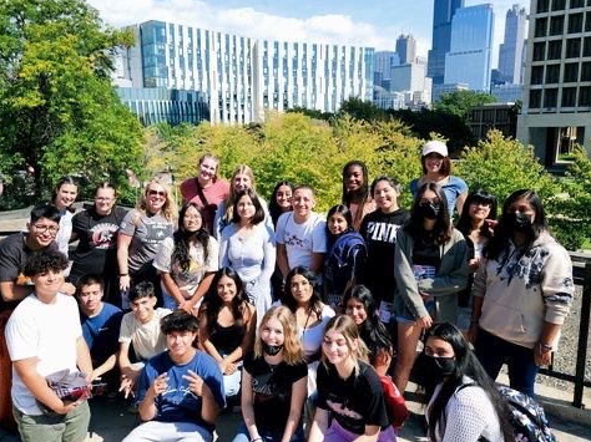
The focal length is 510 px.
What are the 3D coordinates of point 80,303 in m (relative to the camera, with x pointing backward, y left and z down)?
(-4.31, 1.84, 0.70)

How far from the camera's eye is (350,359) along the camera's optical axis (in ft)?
10.7

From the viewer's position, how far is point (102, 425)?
4118mm

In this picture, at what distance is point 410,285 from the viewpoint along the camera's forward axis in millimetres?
3778

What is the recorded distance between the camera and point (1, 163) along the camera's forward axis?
2357 centimetres

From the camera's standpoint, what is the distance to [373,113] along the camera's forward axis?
6495cm

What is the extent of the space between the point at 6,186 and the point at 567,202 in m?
25.4

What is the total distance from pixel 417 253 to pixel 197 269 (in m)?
1.94

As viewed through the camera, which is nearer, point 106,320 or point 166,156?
point 106,320

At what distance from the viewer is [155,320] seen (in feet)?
13.6

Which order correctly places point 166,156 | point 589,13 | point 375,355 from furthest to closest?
point 589,13 → point 166,156 → point 375,355

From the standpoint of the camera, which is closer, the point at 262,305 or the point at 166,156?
the point at 262,305

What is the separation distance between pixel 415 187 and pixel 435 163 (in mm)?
338

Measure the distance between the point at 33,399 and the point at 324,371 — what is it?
2.10 metres

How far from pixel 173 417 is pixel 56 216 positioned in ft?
5.92

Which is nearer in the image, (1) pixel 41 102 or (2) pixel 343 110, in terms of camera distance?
(1) pixel 41 102

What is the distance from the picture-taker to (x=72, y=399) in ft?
12.1

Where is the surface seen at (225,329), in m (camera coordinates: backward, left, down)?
(-4.29, 0.60, 0.92)

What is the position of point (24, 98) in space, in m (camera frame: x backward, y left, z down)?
(-22.80, 12.36, -5.57)

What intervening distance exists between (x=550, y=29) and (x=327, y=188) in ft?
182

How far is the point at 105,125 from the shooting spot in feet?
82.0

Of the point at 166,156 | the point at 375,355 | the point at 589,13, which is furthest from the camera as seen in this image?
the point at 589,13

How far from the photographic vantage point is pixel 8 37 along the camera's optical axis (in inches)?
967
